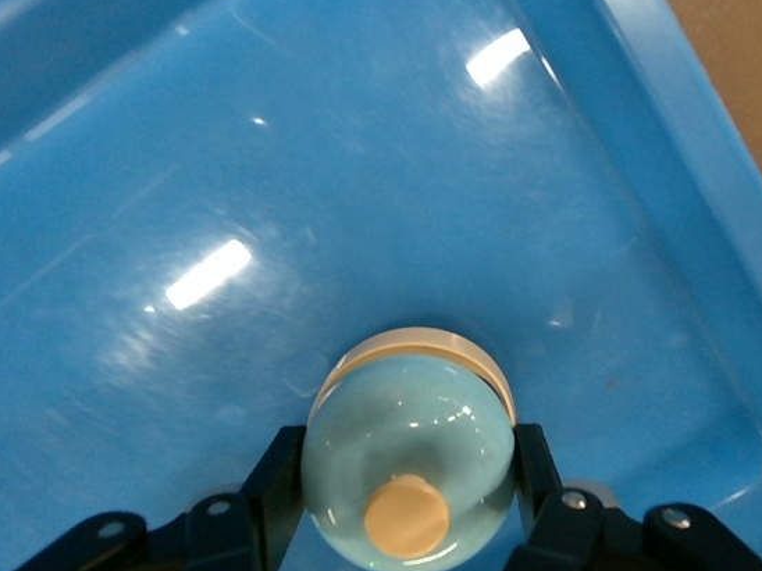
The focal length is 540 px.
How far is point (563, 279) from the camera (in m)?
0.167
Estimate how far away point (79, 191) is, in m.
0.165
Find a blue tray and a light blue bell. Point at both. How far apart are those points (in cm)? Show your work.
Blue tray: at (720, 182), depth ≈ 13.1 cm
Light blue bell: at (409, 461), depth ≈ 12.5 cm
Gap in the image plane ≈ 10.0 cm
Depth gap = 13.1 - 12.5 = 0.6 cm
Distance = sqrt(gap in the image plane^2 + depth gap^2) = sqrt(10.0^2 + 0.6^2) = 10.0 cm
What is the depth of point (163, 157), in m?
0.163
